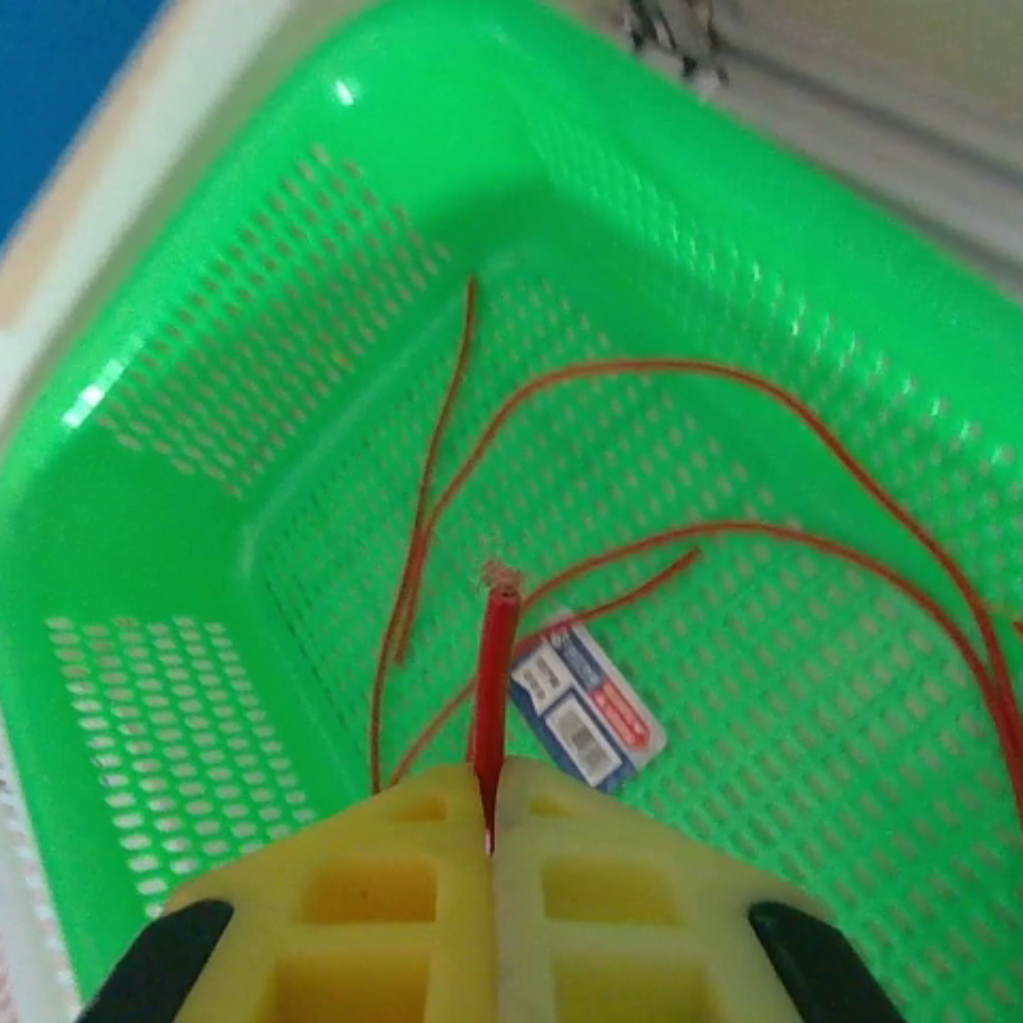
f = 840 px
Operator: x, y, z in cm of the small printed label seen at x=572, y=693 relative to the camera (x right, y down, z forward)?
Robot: (2.9, 5.7, 26.5)
